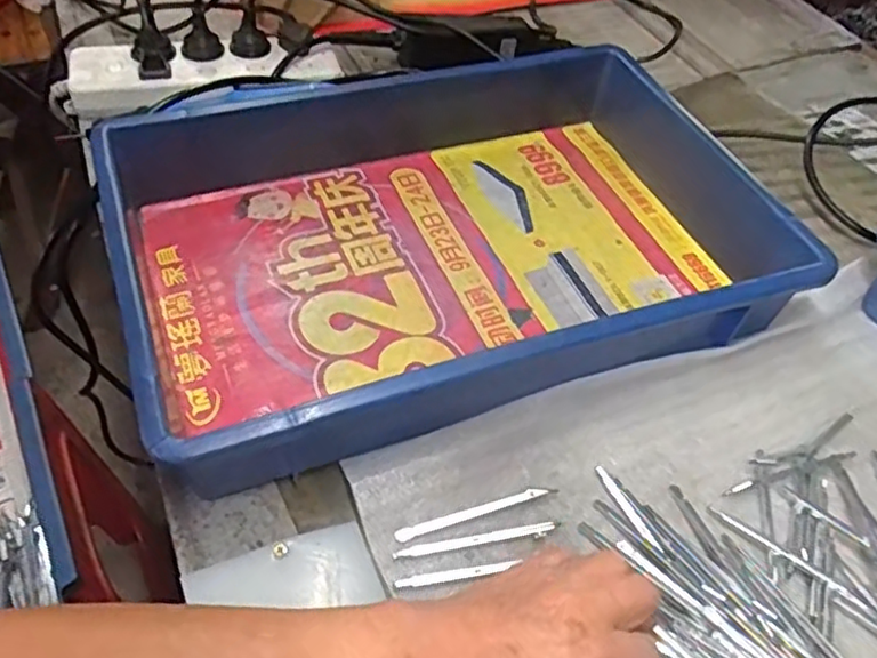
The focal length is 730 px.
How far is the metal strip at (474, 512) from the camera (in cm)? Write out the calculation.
Endpoints: (394, 539), (546, 488)
Real size ≈ 9.2 cm
Size in pixels = √((546 − 394)² + (539 − 488)²) = 160 px
Depth = focal length × real size ÷ size in pixels = 730 × 9.2 ÷ 160 = 42.0 cm
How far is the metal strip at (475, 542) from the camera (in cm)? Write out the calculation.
Endpoints: (392, 554), (556, 526)
Real size ≈ 9.3 cm
Size in pixels = √((556 − 392)² + (554 − 526)²) = 166 px
Depth = focal length × real size ÷ size in pixels = 730 × 9.3 ÷ 166 = 40.9 cm
